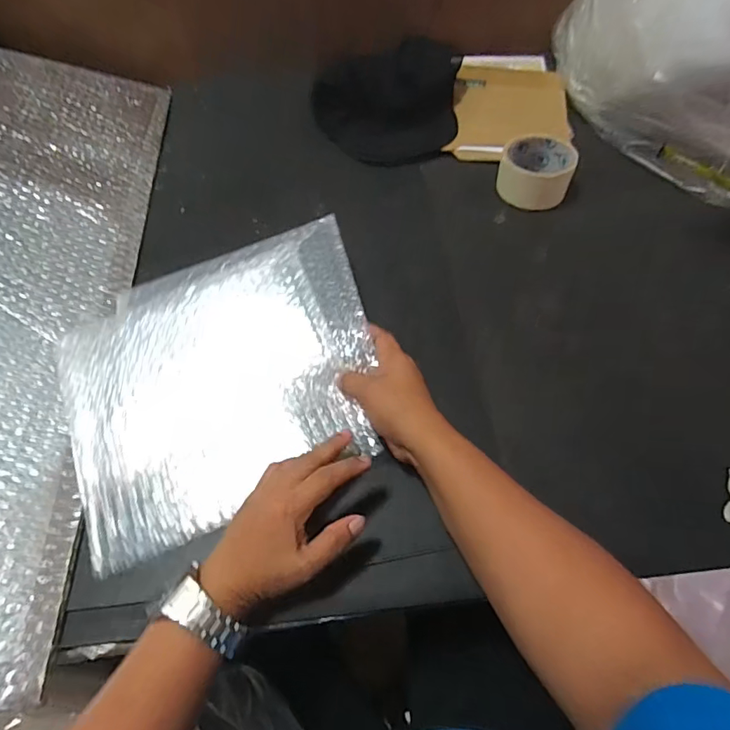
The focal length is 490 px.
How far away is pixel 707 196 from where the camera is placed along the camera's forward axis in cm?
60.5

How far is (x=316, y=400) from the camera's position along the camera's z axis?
0.442m

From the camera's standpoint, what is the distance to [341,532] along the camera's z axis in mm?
356

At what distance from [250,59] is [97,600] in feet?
2.410

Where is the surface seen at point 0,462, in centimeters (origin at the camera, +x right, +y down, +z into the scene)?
(-30.9, 8.2, 41.6)

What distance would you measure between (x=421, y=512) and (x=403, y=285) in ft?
0.802

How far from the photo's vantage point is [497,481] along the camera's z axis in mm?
341

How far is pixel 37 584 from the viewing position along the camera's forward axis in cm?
37.7

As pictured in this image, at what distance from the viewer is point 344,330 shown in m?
0.457

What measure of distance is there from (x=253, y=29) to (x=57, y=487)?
674 millimetres

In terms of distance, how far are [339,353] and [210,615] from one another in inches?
9.06

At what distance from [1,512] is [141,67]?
686 mm

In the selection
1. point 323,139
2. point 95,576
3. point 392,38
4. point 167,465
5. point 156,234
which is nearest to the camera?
point 95,576

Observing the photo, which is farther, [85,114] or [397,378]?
[85,114]

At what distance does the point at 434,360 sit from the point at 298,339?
13.3 centimetres

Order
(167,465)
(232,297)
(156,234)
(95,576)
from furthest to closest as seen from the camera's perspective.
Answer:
(156,234)
(232,297)
(167,465)
(95,576)

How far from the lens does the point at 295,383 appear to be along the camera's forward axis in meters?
0.448

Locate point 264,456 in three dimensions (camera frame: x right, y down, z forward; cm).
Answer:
(-8.8, 8.0, 43.0)

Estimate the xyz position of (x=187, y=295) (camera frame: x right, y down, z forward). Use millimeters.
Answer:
(-174, -69, 483)

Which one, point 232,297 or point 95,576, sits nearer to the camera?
point 95,576

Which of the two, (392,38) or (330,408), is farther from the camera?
(392,38)

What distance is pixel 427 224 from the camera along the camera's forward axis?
0.603 meters

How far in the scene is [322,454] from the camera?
39.1 cm
